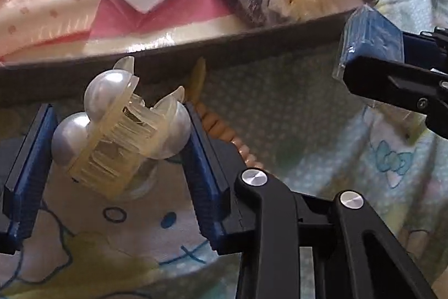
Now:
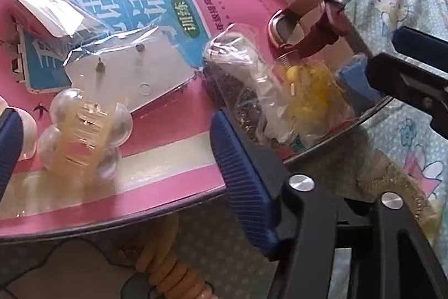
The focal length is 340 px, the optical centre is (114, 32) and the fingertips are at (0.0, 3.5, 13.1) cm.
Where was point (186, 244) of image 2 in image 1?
[217, 99]
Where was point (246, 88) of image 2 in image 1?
out of view
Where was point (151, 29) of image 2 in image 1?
out of view
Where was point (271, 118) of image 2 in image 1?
out of view
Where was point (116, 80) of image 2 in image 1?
out of view
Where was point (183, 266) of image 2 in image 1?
[212, 118]
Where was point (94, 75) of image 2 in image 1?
out of view
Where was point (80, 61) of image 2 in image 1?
out of view
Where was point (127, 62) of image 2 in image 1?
out of view
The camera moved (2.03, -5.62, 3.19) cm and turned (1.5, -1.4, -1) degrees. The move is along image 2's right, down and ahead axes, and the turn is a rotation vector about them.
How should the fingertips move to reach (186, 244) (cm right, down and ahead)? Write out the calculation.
Match in image 1: (217, 99)
Lens distortion: too large to triangulate
Depth by eye ≈ 13.5 cm
Right of the camera ≈ 3.4 cm
Down from the camera ≈ 10.0 cm
Offset = (right, down, depth) - fingertips = (3.4, 10.0, 13.5) - (0.0, 3.5, 13.1) = (3.4, 6.5, 0.4) cm
If I closed now, would that point be between the fingertips? no
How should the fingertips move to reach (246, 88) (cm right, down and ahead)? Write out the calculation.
Match in image 1: out of view, so can't triangulate
Depth by eye ≈ 16.5 cm
Right of the camera ≈ 6.9 cm
Down from the camera ≈ 2.9 cm
Offset = (right, down, depth) - fingertips = (6.9, 2.9, 16.5) - (0.0, 3.5, 13.1) = (6.9, -0.6, 3.4) cm
If I closed now, would that point be between the fingertips? no
